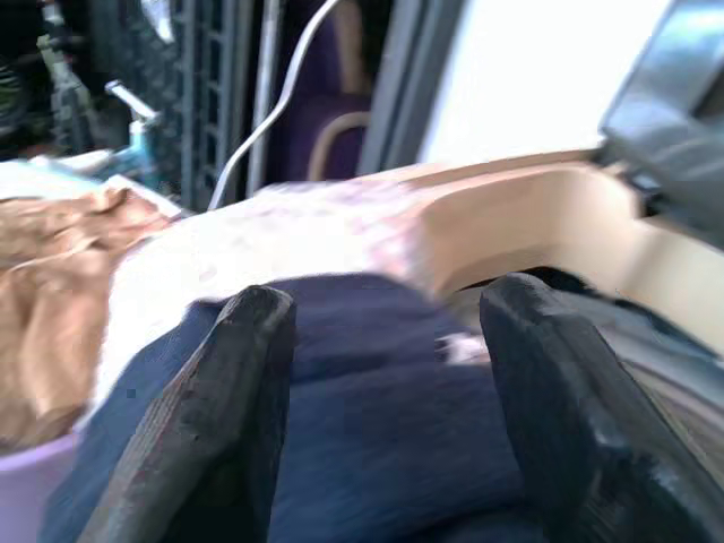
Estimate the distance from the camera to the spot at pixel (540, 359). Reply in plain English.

Depth: 7.2 centimeters.

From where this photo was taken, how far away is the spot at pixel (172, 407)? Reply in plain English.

Approximately 6.2 centimeters.

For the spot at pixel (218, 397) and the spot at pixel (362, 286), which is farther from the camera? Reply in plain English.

The spot at pixel (362, 286) is farther.

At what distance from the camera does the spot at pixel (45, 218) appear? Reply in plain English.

About 49.2 centimeters.

